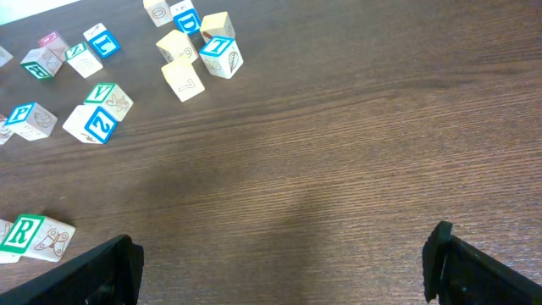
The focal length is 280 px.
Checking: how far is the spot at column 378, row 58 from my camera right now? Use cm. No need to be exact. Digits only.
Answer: 27
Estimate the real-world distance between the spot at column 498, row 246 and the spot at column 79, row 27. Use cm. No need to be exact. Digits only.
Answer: 63
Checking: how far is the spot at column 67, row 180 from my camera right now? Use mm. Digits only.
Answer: 280
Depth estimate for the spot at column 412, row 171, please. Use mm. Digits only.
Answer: 199
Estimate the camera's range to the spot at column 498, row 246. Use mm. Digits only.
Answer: 162
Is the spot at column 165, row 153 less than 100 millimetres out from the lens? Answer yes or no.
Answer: no
